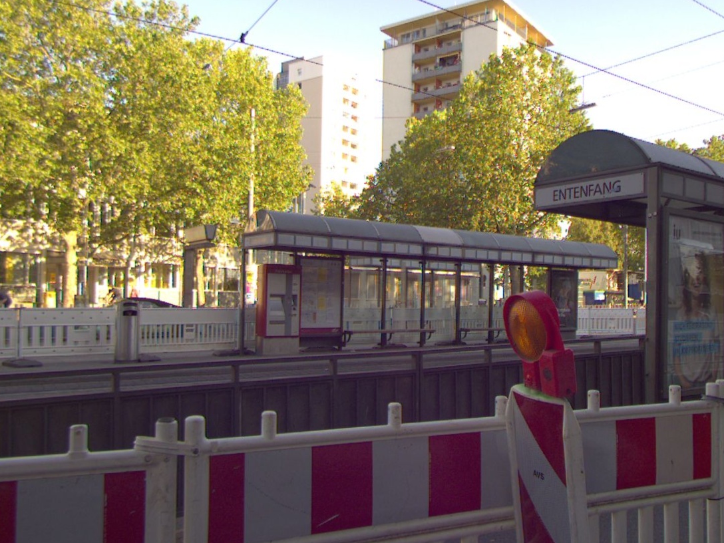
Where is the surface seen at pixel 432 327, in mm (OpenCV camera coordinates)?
(2014, 1513, 18449)

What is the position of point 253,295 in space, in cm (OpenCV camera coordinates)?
(-241, 53, 1482)

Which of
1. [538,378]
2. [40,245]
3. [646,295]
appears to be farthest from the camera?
[40,245]

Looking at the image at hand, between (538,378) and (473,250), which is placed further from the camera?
(473,250)

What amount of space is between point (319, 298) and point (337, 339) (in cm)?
113

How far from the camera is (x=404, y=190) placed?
51230mm

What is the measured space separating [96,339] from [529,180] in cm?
954

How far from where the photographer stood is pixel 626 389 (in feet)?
20.5

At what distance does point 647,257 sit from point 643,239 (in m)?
0.17

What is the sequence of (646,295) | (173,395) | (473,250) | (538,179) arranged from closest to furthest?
(646,295) < (538,179) < (173,395) < (473,250)

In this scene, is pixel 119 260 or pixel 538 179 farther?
pixel 119 260

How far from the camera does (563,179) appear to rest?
739cm

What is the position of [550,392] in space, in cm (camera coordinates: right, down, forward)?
(165, 102, 564)

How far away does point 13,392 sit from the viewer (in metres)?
9.60

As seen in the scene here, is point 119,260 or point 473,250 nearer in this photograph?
point 473,250

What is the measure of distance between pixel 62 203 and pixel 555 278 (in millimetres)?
24577

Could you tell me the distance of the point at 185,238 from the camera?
20.2 meters

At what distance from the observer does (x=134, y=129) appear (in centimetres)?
3289

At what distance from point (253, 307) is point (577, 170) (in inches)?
363

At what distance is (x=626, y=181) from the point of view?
22.0 ft

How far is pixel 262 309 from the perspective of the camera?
47.7 ft

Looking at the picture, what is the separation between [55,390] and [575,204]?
25.6ft

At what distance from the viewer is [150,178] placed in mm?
34682
